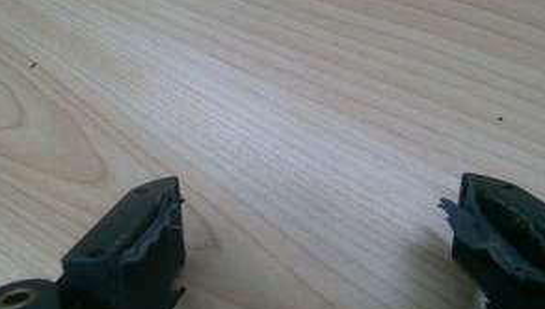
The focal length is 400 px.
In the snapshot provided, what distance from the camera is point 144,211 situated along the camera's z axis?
7.8 cm

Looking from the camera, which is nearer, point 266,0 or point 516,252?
point 516,252

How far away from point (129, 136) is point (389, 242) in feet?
0.270

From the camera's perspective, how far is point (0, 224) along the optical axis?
0.110 m

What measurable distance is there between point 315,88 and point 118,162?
0.216ft

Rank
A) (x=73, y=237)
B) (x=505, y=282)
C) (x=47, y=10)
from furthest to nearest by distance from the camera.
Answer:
(x=47, y=10) → (x=73, y=237) → (x=505, y=282)

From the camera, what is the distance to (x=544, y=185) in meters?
0.114

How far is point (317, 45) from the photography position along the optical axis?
14.5 centimetres

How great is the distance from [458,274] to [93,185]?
0.102 m

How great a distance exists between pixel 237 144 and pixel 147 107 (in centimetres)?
3.3

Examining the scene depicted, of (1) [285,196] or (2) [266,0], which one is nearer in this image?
(1) [285,196]

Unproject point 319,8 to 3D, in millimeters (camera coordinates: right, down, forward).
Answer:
(18, -56, 156)

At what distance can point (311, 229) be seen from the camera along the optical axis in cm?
10.6

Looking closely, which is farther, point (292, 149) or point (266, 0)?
point (266, 0)

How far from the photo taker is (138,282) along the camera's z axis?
7.0 cm

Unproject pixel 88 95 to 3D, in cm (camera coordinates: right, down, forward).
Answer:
(-6.0, -1.9, 13.4)

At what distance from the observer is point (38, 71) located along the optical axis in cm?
14.1

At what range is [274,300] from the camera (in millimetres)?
96

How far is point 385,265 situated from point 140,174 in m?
0.072

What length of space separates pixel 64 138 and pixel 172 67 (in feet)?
0.136

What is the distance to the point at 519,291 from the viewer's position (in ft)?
0.228

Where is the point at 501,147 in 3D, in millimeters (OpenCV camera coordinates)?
(70, -2, 121)

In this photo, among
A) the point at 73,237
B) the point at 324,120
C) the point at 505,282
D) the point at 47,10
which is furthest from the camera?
the point at 47,10
